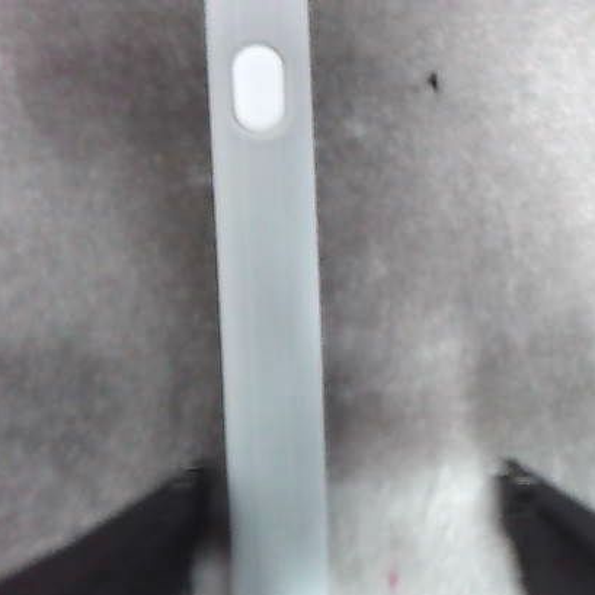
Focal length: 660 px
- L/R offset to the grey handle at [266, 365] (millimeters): 16 left
